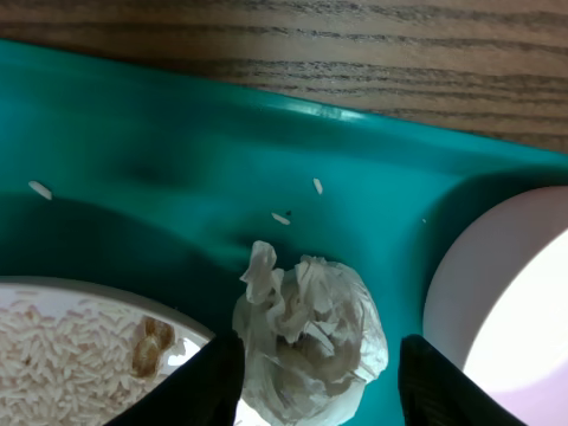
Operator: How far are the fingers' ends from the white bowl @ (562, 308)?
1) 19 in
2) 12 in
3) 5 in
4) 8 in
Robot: 3) 5 in
